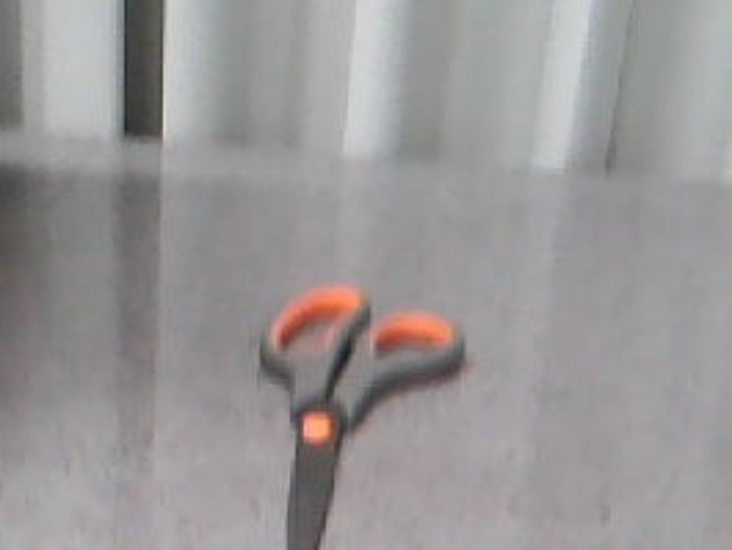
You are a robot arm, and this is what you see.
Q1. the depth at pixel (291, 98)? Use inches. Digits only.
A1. 32.0

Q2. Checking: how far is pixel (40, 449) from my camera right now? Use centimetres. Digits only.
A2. 44.3

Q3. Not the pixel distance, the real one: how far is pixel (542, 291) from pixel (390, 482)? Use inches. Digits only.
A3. 8.2

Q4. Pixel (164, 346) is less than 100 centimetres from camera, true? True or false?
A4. true

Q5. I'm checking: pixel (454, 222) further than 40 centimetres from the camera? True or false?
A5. true

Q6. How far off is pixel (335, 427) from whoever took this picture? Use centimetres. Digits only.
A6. 46.8

